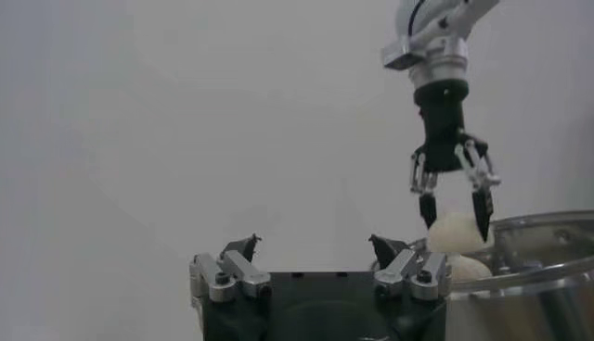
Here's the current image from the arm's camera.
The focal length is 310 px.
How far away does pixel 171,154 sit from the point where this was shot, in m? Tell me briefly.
Seen from the camera, pixel 171,154 lies at a depth of 0.691 meters.
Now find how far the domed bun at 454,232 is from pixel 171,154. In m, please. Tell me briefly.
From pixel 171,154 to the domed bun at 454,232 it is 0.590 meters.
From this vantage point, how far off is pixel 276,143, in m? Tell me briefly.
Along the camera's viewing axis, pixel 276,143 is 0.720 meters out.
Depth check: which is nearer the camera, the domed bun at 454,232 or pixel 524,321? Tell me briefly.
For the domed bun at 454,232 versus pixel 524,321, closer to the camera is pixel 524,321.
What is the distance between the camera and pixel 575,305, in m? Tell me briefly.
From where the picture was taken, pixel 575,305 is about 0.232 meters away.
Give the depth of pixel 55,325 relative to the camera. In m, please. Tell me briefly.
Along the camera's viewing axis, pixel 55,325 is 0.636 meters out.
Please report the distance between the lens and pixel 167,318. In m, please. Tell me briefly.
Looking through the camera, pixel 167,318 is about 0.658 meters away.
